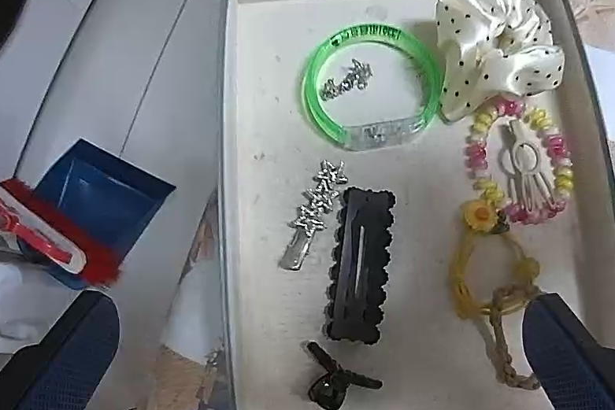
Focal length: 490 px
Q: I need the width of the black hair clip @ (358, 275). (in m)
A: 0.03m.
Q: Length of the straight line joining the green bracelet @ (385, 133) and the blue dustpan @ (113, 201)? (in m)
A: 0.72m.
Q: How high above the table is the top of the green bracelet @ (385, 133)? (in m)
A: 0.02m.
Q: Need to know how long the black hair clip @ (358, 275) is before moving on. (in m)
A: 0.08m.
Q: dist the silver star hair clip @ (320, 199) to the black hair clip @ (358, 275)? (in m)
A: 0.05m.
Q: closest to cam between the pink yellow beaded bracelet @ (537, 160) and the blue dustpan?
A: The pink yellow beaded bracelet.
